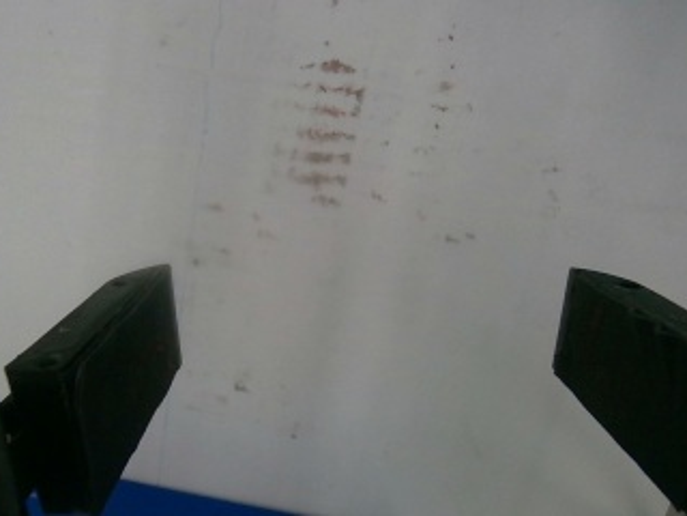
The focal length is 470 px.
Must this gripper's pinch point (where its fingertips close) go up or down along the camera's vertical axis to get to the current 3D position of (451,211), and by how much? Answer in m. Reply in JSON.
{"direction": "up", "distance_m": 0.030}

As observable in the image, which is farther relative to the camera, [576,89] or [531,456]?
[531,456]

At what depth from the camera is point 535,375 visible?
0.854ft

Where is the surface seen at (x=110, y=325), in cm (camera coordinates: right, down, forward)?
(-3.6, 1.1, 7.0)

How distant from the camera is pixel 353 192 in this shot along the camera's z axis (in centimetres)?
24.2

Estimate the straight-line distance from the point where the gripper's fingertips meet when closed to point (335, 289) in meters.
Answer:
0.140

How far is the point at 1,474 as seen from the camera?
49mm

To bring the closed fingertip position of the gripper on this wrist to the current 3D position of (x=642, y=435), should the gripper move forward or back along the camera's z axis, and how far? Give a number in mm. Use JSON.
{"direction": "back", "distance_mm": 40}

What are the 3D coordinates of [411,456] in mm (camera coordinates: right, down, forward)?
(39, 115, 271)

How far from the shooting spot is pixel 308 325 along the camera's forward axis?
0.841 ft

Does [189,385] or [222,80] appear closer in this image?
[222,80]

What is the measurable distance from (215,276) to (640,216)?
0.732 feet

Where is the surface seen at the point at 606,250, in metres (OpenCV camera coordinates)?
(0.135, -0.004, 0.247)

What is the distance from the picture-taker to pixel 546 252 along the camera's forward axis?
0.810ft

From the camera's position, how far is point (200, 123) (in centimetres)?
23.6

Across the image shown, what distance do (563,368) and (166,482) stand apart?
0.266 metres

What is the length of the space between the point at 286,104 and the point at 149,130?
0.073 metres

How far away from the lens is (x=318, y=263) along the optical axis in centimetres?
24.9

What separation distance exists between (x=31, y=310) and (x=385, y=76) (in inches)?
9.27

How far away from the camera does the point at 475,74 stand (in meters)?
0.230

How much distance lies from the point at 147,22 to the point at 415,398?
244mm

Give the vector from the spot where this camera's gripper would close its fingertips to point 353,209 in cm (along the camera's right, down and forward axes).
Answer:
(0.0, -3.2, 13.1)

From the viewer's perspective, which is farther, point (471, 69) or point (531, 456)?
point (531, 456)

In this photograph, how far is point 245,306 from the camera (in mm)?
254

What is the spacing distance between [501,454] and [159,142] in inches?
10.08
